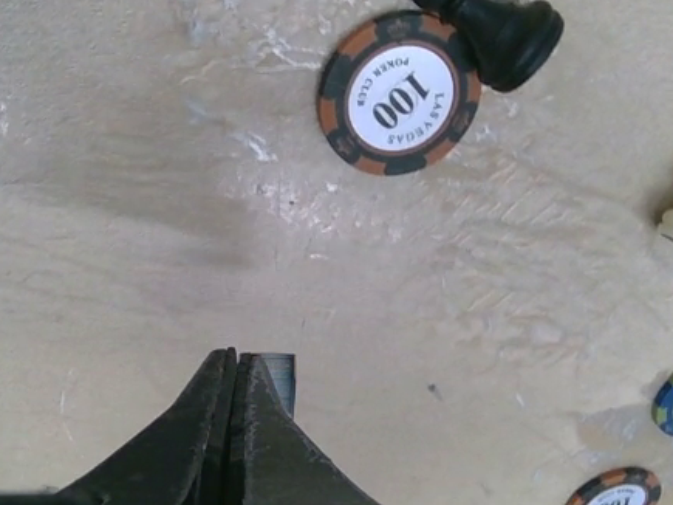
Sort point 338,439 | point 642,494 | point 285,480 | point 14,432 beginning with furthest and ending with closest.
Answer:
point 642,494
point 338,439
point 14,432
point 285,480

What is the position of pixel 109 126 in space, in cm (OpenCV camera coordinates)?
(-5.2, -2.9, 14.9)

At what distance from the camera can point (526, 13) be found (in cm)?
14.4

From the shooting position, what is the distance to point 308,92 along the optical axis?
15.6 centimetres

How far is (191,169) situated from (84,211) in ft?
0.093

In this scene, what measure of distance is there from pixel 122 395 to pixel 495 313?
115mm

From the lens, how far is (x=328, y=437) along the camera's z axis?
22.1 centimetres

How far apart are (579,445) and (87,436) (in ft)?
0.575

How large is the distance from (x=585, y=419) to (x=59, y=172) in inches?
7.73

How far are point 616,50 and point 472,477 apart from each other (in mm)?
156

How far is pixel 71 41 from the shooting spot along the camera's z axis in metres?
0.137

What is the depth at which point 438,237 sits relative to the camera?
188 mm

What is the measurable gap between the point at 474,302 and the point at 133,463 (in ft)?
0.456

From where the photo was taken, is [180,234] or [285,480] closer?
[285,480]

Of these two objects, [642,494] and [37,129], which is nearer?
[37,129]

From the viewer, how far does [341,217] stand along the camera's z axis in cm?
17.6

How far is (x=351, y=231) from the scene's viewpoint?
180 millimetres

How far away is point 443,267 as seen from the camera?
19.4cm

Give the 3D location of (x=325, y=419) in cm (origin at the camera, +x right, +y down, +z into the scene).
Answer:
(-0.4, 5.4, 21.6)

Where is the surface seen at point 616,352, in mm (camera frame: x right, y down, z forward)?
(92, 33, 230)

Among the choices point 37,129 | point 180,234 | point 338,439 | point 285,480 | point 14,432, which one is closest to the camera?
point 285,480

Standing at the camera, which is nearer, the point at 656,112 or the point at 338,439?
the point at 656,112

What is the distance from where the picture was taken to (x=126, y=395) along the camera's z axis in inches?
7.54
